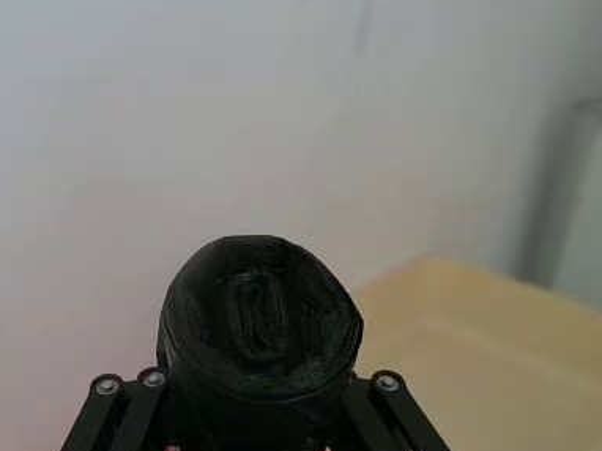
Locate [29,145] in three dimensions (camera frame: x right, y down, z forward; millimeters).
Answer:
(-145, -43, 320)

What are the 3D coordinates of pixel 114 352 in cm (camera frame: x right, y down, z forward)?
(-12.8, 8.7, 40.8)

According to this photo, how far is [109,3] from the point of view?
338mm

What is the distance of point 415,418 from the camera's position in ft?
0.487

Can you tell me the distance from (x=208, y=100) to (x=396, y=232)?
35.8 cm

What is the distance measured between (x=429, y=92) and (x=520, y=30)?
0.754ft

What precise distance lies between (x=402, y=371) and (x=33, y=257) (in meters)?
0.465

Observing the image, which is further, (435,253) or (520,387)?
(435,253)

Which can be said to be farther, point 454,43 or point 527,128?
point 527,128

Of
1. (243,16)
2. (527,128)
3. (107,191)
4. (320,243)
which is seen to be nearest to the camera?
(107,191)

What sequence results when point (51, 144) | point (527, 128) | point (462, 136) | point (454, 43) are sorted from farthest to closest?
point (527, 128) > point (462, 136) > point (454, 43) > point (51, 144)

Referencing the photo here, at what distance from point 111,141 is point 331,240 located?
29.3cm

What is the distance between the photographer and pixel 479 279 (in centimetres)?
78.1

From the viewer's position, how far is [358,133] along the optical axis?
0.591m

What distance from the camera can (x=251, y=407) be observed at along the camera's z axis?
12.1 cm

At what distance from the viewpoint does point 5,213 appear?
31.8 centimetres

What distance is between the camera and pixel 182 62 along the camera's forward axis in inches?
15.44

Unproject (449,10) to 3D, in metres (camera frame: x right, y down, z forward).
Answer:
(0.146, -0.213, 0.656)

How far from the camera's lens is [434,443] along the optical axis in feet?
0.467

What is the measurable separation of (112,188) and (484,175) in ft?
2.070

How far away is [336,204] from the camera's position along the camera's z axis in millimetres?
600

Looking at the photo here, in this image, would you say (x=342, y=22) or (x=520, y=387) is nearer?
(x=342, y=22)

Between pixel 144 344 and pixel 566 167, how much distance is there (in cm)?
84.9
